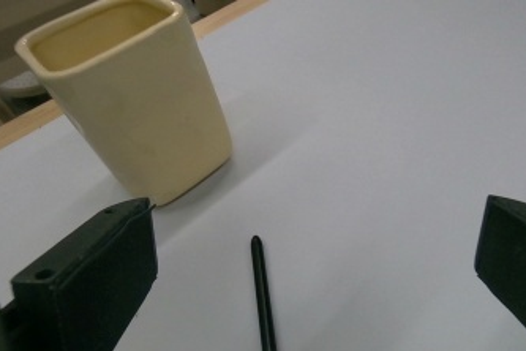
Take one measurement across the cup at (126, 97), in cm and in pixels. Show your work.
Real span ≈ 8.1 cm
Edge pixels: (80, 133), (196, 43)
Span in pixels = √((196 - 80)² + (133 - 43)²) = 147 px
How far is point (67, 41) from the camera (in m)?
0.212
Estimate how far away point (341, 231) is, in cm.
20.5
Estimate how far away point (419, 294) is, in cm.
17.3
